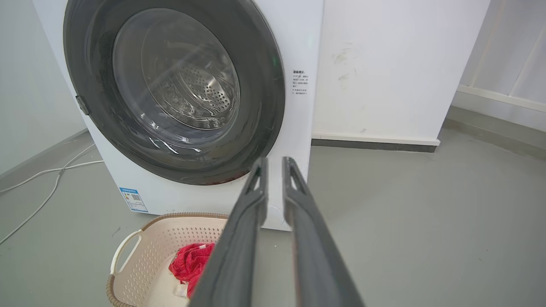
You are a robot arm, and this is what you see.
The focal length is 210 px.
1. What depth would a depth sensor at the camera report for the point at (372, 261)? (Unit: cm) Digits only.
61.8
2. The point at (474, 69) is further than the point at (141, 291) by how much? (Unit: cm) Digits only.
71.7
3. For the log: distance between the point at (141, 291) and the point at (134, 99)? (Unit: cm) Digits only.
48.3
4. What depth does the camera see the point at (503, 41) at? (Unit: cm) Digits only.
111.0
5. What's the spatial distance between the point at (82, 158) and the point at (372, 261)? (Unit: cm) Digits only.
143.3
